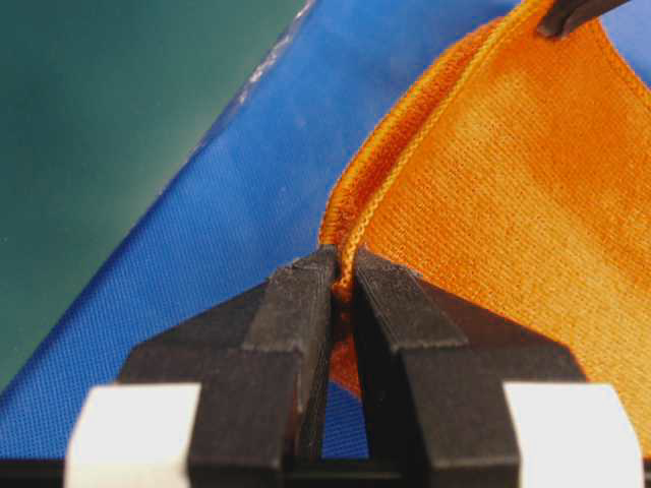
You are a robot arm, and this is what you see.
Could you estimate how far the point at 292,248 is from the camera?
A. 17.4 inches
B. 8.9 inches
B. 8.9 inches

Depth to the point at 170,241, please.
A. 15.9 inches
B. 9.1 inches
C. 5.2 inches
B. 9.1 inches

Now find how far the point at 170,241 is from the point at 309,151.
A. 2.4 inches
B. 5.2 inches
A. 2.4 inches

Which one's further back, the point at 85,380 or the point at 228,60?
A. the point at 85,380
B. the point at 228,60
B. the point at 228,60

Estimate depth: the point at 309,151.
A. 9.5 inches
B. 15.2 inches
A. 9.5 inches

